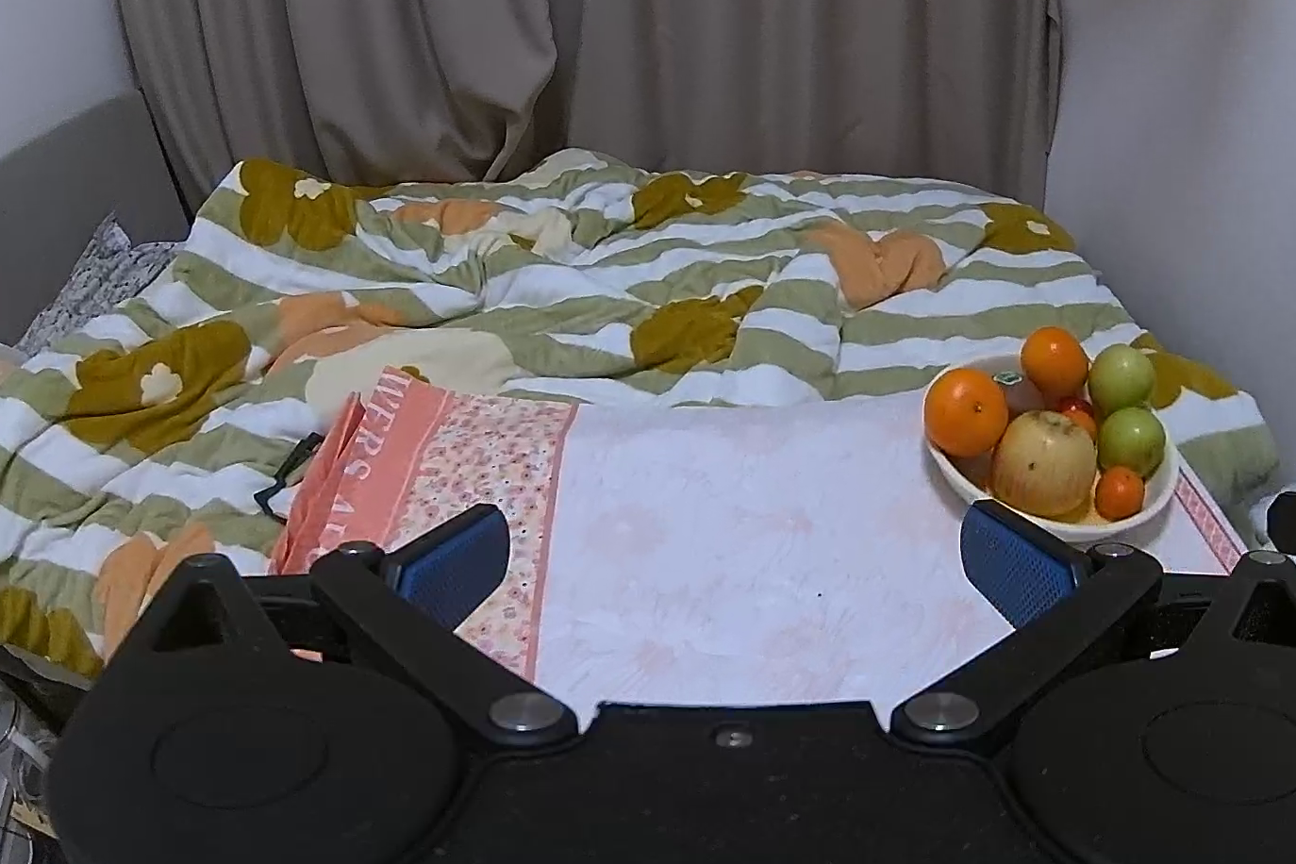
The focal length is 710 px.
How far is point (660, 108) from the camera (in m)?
1.521
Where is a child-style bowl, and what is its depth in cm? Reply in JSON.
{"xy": [1088, 527], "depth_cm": 39.1}
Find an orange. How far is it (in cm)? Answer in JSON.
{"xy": [967, 417], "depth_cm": 43.3}
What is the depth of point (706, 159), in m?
1.586
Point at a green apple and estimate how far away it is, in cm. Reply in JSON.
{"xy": [1119, 378], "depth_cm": 47.1}
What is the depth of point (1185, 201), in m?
1.009
